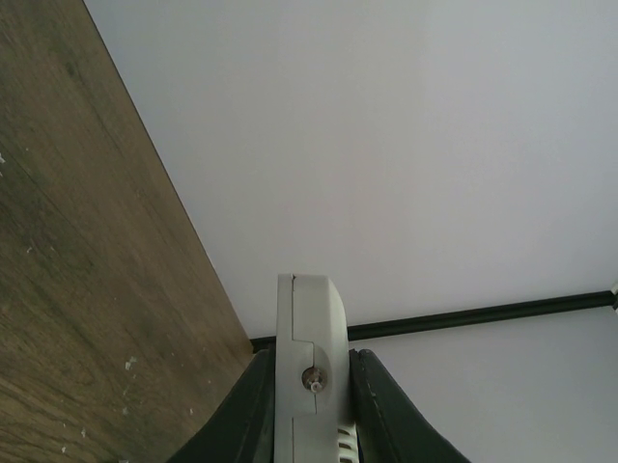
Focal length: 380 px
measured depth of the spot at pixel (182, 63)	498 mm
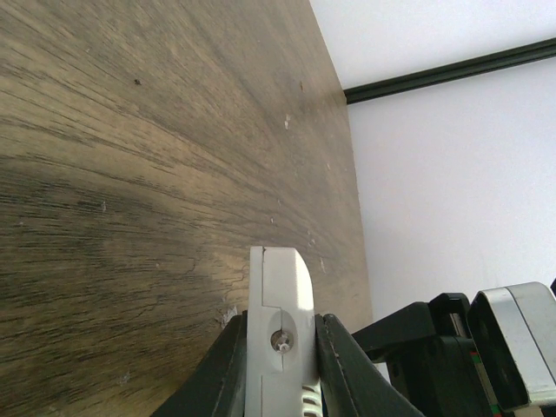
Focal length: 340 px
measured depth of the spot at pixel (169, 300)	122 mm
